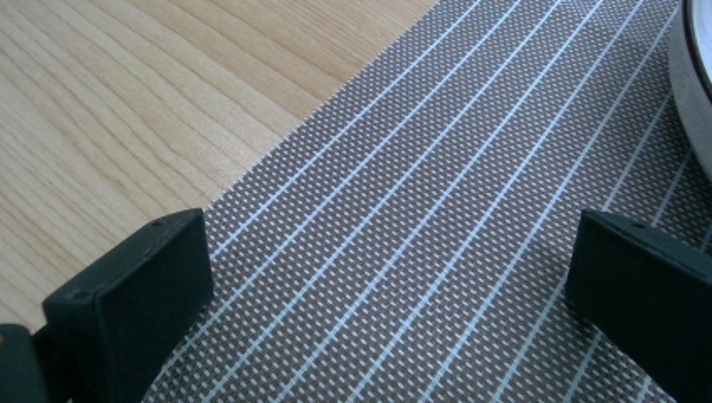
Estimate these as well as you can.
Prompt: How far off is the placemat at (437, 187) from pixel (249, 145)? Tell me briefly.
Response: About 6.0 cm apart.

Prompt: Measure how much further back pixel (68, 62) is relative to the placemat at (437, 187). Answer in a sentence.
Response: I'd say 2.6 cm.

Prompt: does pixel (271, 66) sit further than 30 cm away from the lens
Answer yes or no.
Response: No.

